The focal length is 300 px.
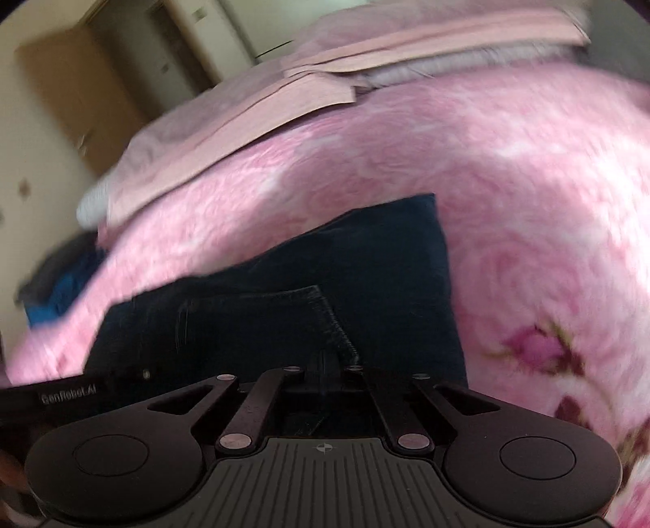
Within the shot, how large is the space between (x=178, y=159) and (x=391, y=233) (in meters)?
0.664

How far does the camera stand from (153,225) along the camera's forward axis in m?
0.605

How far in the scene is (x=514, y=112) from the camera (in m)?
0.334

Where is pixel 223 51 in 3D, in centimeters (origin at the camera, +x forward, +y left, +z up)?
(145.1, 64.8, 147.1)

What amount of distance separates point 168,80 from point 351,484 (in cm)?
332.5

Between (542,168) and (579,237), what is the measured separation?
0.364ft

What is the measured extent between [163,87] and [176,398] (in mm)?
3309

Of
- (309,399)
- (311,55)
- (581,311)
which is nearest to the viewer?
(309,399)

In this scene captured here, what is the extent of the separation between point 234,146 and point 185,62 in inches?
101.59

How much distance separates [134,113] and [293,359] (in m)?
2.611

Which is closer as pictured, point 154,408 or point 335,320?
point 154,408

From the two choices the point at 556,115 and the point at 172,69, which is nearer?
the point at 556,115

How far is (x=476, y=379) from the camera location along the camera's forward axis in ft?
0.455

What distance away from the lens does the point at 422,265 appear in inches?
6.84

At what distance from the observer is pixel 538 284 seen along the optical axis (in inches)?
6.25

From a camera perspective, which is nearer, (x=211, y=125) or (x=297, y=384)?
(x=297, y=384)

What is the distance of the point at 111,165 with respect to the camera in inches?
66.37

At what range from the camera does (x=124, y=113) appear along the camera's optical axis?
1.708 metres

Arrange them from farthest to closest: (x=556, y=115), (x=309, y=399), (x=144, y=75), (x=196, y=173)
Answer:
(x=144, y=75) > (x=196, y=173) > (x=556, y=115) > (x=309, y=399)

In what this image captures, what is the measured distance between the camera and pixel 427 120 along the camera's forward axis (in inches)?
15.95

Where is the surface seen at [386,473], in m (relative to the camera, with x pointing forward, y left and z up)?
(0.047, -0.012, -0.036)

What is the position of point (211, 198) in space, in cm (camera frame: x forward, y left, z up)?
(53.2, 21.5, 15.6)

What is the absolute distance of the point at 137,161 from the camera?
0.680 m
